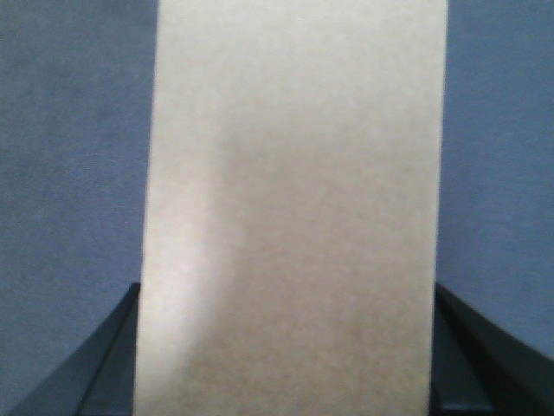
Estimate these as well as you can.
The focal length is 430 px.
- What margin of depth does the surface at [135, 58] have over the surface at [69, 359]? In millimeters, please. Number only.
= 303
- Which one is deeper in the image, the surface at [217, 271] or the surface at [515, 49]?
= surface at [515, 49]
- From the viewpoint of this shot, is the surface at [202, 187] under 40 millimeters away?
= No.
